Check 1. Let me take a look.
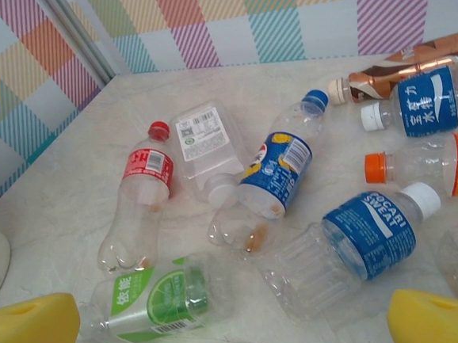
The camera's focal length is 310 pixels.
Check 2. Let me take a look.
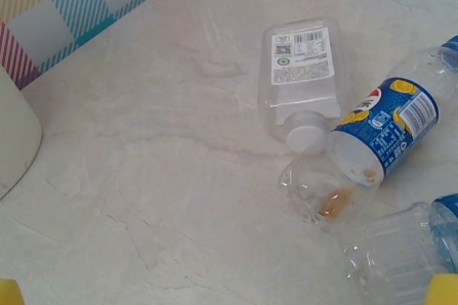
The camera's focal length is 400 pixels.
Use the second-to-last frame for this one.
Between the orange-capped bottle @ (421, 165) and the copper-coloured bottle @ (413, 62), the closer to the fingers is the orange-capped bottle.
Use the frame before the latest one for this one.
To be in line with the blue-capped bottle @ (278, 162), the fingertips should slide 5.0 cm right.
